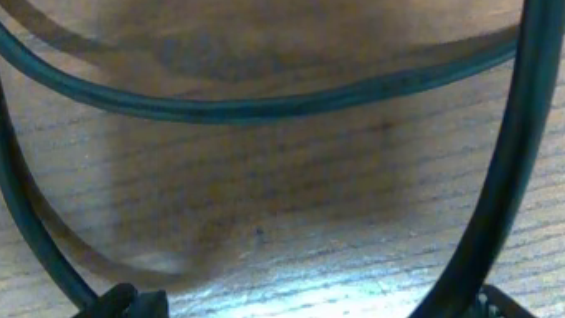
Prompt: What is the distance between the camera and the spot at pixel (297, 35) in centimeters? Round it. Digits only.
Response: 12

Prompt: i need the depth for the spot at pixel (274, 88)
[centimeters] Round it. Digits only.
Response: 12

Prompt: Judge whether the spot at pixel (121, 115) lies more than 20 cm away from the camera.
Response: Nope.

Prompt: Distance of the spot at pixel (179, 234) from the lens in centimeters? Round it. Digits only.
Response: 13

Prompt: What's the as-the-crow-flies distance from the spot at pixel (560, 176) to the spot at pixel (274, 88) in centimeters? Round it. Digits only.
Response: 7

